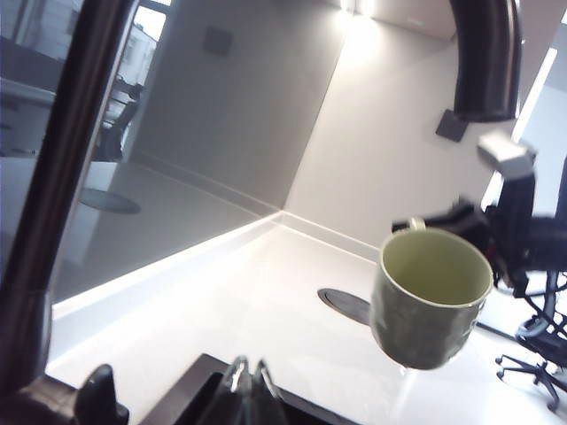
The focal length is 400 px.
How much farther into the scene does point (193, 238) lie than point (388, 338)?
approx. 34 cm

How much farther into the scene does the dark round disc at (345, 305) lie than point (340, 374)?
approx. 28 cm

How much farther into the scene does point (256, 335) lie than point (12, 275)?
approx. 37 cm

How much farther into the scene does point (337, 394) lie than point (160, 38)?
approx. 8 cm

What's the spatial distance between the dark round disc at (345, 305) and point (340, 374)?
approx. 29 cm

